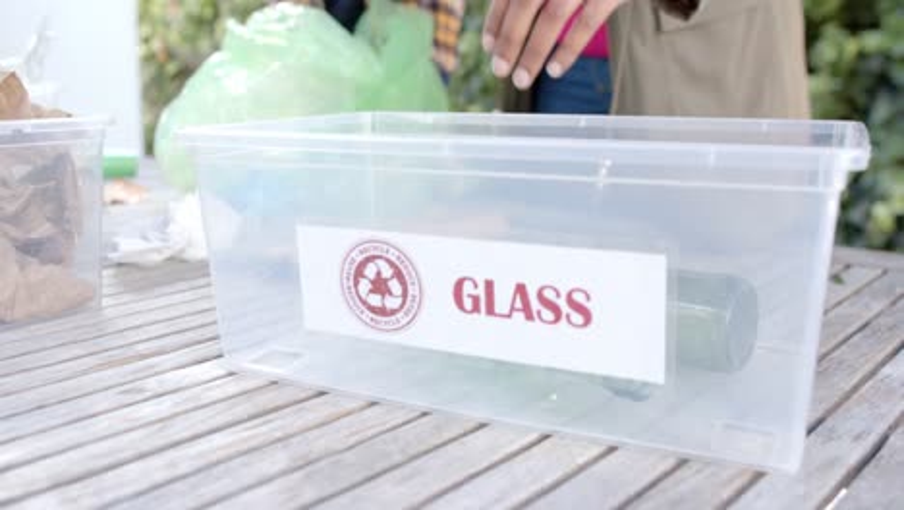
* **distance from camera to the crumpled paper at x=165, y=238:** 1.385 m
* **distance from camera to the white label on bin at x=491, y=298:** 0.918 m
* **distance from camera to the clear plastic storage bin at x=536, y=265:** 0.898 m
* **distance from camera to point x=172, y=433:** 0.915 m
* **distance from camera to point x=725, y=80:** 1.524 m
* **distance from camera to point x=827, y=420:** 0.936 m
